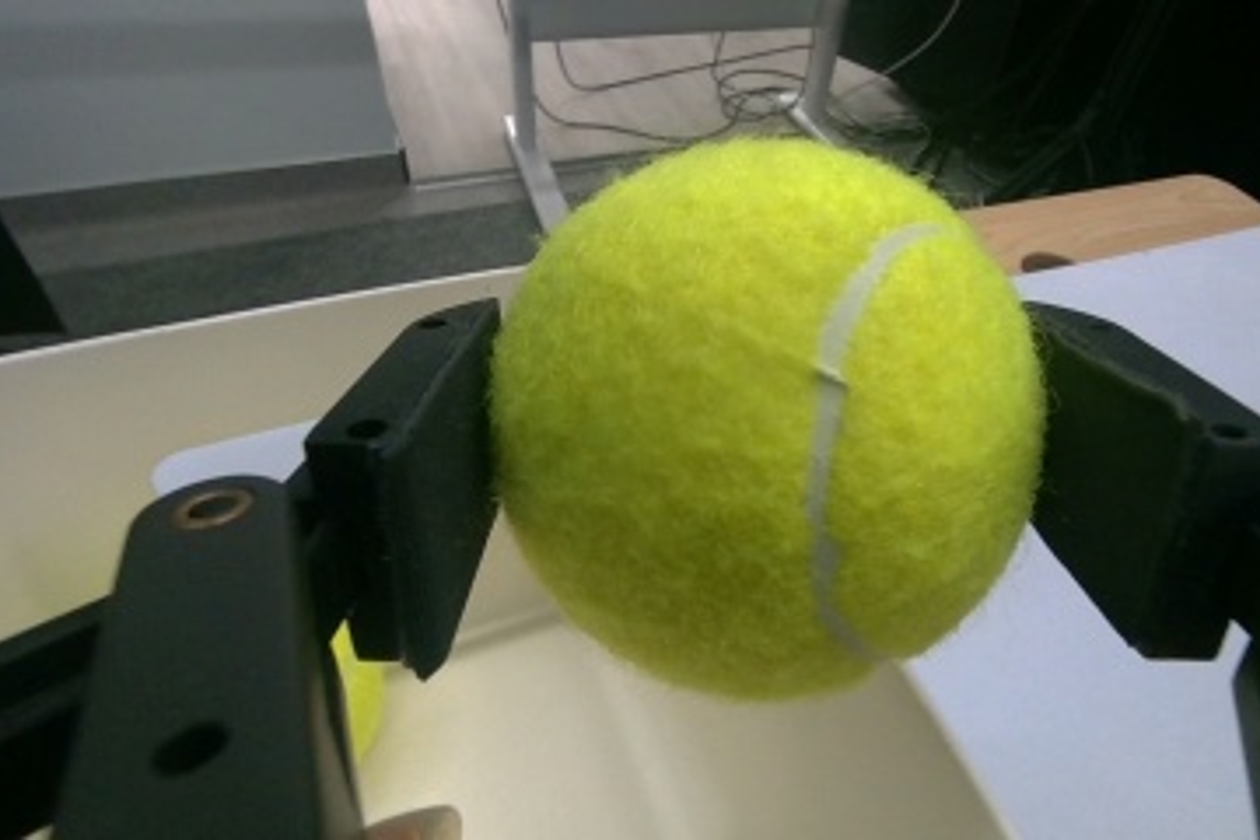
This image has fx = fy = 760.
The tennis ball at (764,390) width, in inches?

Probably around 2.6 inches.

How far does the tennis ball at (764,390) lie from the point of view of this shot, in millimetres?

78 millimetres or so.

